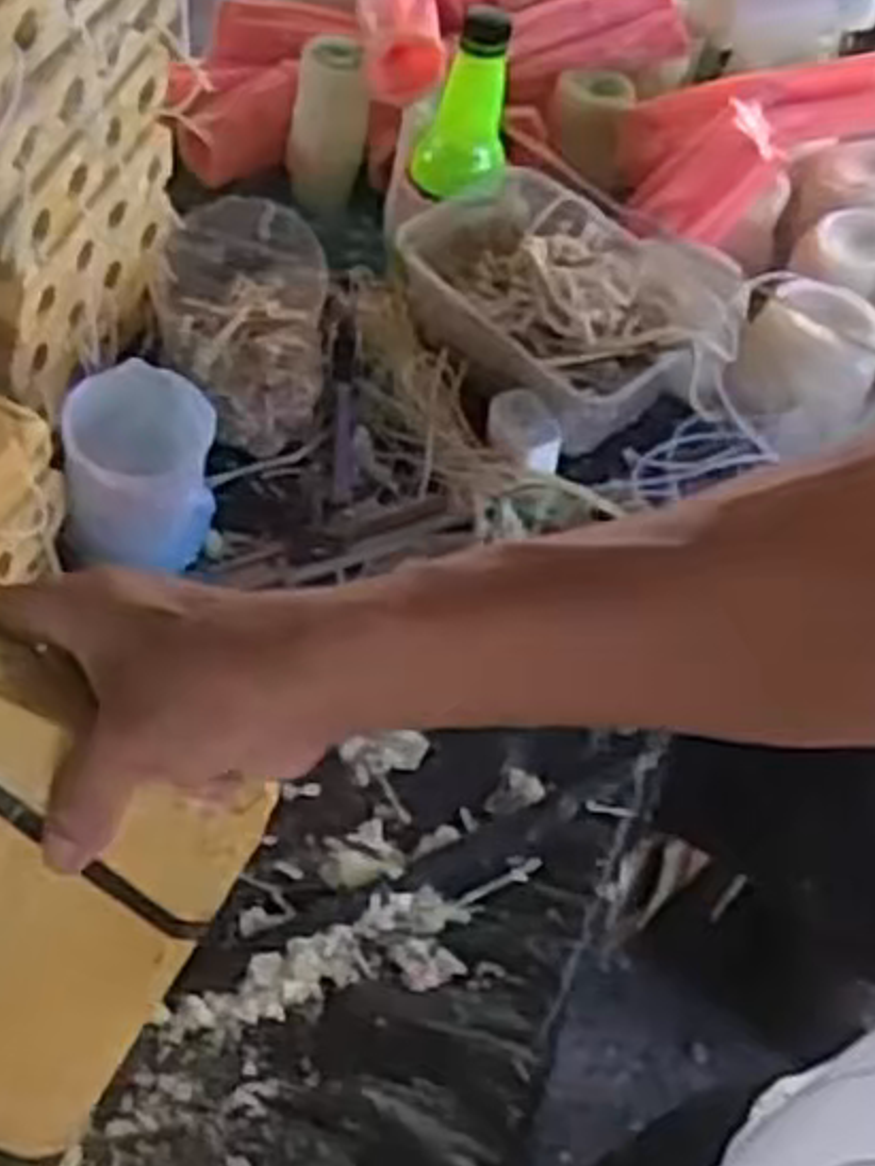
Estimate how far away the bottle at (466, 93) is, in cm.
88.7
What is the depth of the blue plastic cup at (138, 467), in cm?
78.1
